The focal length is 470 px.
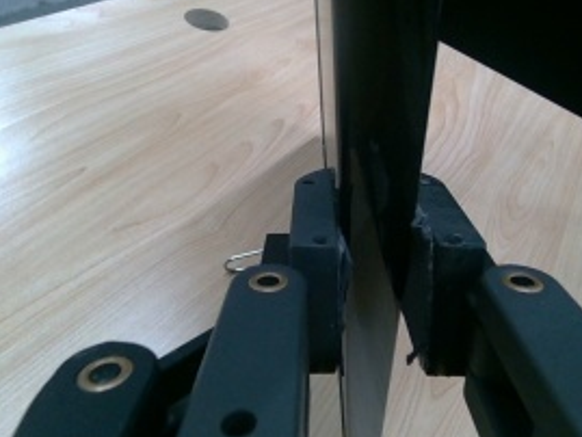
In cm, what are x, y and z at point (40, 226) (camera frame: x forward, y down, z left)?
(30.6, 0.5, 15.9)

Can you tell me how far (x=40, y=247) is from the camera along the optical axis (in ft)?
0.973

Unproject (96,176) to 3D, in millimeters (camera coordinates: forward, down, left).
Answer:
(343, -30, 138)

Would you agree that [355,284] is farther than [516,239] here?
No

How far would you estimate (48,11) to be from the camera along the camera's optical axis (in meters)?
1.591

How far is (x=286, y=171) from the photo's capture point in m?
0.390

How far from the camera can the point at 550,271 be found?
38.3cm

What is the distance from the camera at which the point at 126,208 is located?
330mm

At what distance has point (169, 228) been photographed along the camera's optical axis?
32.7cm

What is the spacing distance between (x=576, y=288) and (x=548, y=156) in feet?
0.597

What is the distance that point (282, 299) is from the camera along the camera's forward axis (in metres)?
0.071

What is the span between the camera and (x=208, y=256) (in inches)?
12.55

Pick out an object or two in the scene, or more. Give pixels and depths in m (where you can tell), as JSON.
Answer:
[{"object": "board", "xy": [379, 107], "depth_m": 0.075}, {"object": "paper clip", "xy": [241, 260]}]

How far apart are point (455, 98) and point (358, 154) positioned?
1.668ft

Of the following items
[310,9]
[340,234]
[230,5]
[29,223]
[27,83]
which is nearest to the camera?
[340,234]

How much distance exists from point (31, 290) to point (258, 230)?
0.474 feet

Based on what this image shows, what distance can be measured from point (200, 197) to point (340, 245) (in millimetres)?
277

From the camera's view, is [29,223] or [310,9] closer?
[29,223]
